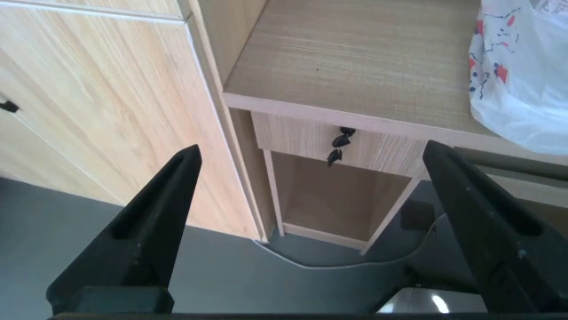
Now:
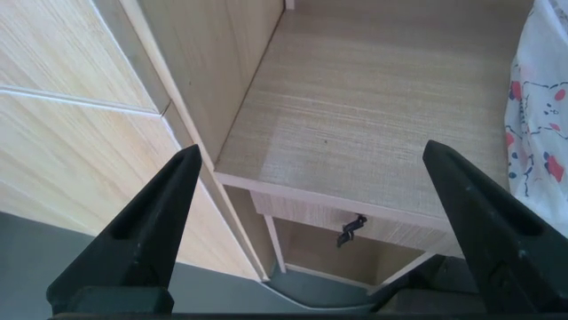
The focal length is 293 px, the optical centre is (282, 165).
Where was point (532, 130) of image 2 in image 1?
[486, 48]
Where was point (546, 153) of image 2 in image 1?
[496, 63]
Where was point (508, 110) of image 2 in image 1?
[472, 44]
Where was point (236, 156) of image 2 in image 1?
[241, 81]
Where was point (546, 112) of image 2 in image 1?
[498, 34]
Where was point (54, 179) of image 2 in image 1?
[78, 118]
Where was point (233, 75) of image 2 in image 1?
[239, 12]
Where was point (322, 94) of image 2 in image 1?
[315, 35]
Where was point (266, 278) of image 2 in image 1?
[266, 240]
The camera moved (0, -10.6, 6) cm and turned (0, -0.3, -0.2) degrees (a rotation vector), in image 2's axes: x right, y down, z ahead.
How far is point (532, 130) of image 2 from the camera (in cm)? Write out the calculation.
In image 1: (486, 48)
Lens distortion: small
Corrected for the turn = (486, 48) rotated by (0, 0.3, 0.2) degrees = (489, 48)
Shift in y = 48 - 130 = -82 px
Pixels from centre = 48 - 165 = -117 px
Depth = (focal length × move down - pixels from centre × move ahead) / shift = (293 × (-10.6) - (-117) × 6) / (-82) = (-3105.8 - (-702)) / (-82) = -2403.8 / (-82) = 29.3 cm
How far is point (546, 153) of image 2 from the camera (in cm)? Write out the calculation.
In image 1: (496, 63)
Lens distortion: small
Corrected for the turn = (496, 63) rotated by (0, 0.3, 0.2) degrees = (499, 63)
Shift in y = 63 - 153 = -90 px
Pixels from centre = 63 - 165 = -102 px
Depth = (focal length × move down - pixels from centre × move ahead) / shift = (293 × (-10.6) - (-102) × 6) / (-90) = (-3105.8 - (-612)) / (-90) = -2493.8 / (-90) = 27.7 cm
